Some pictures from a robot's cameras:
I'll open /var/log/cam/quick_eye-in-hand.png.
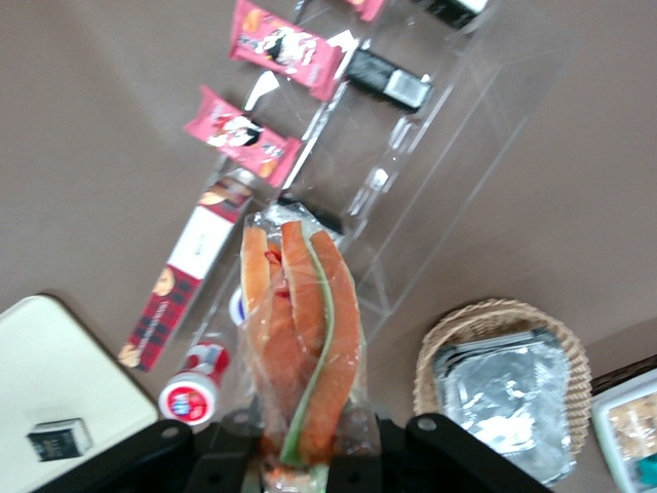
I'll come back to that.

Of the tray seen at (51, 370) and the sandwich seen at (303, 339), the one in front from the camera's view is the sandwich.
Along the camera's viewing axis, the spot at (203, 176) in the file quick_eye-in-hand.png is 50.4 cm out.
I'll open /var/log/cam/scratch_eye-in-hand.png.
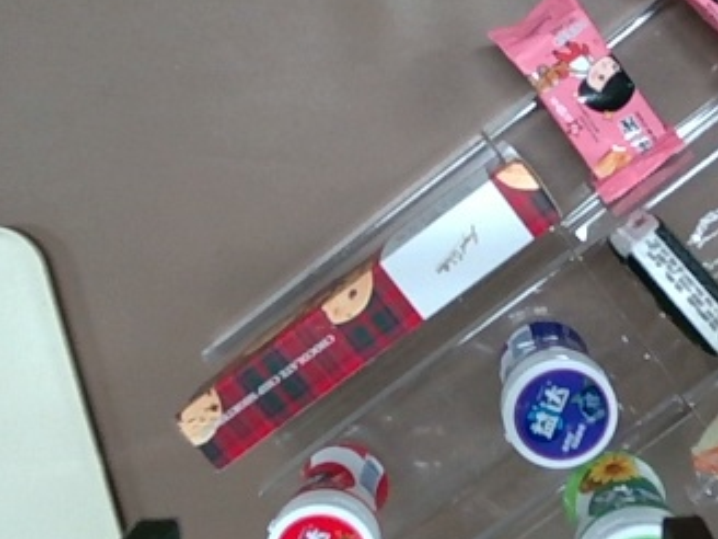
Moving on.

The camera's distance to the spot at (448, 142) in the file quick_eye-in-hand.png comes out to 49.0 cm.
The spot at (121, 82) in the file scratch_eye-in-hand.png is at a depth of 56.7 cm.
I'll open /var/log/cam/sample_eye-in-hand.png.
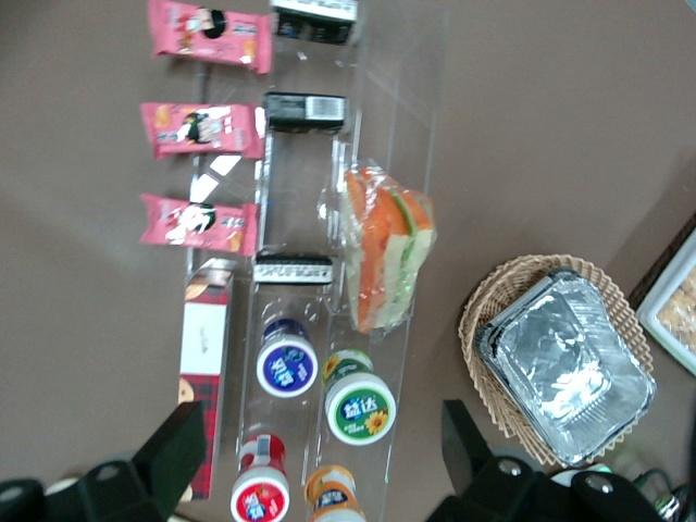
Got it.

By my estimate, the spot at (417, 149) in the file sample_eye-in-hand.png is 53.8 cm from the camera.
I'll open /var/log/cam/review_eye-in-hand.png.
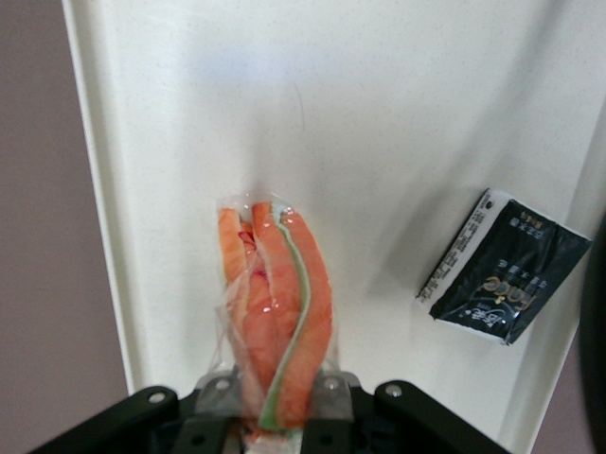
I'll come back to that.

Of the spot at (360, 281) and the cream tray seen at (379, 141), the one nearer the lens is the cream tray seen at (379, 141).
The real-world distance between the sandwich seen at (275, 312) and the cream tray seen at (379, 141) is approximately 10.1 cm.
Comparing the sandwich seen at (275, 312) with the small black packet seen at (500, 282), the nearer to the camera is the sandwich.
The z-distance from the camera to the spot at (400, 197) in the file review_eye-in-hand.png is 19.2 cm.
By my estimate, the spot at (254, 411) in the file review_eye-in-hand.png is 11.0 cm from the camera.
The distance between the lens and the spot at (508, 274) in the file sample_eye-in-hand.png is 51.9 cm.
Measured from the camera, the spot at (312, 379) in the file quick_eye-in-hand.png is 11.9 cm away.
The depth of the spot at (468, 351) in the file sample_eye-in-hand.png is 53.0 cm.
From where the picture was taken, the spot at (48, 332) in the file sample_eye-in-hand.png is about 50.2 cm away.
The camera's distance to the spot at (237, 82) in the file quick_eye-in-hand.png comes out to 47.1 cm.
